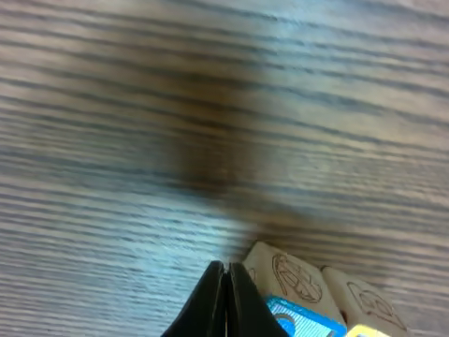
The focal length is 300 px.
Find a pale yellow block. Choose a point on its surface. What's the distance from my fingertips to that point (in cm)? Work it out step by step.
Where the fingertips would meet: at (223, 278), depth ≈ 9.5 cm
Pale yellow block: at (288, 279), depth ≈ 10.4 cm
Ahead = object depth - fingertip depth = 10.4 - 9.5 = 0.9 cm
Right of the fingertips ≈ 2.2 cm
Down from the fingertips ≈ 0.3 cm
Distance = √(ahead² + right² + down²) = √(0.9² + 2.2² + 0.3²) = 2.4 cm
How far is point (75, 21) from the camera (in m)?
0.095
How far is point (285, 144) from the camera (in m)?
0.107
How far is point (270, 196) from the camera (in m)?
0.113
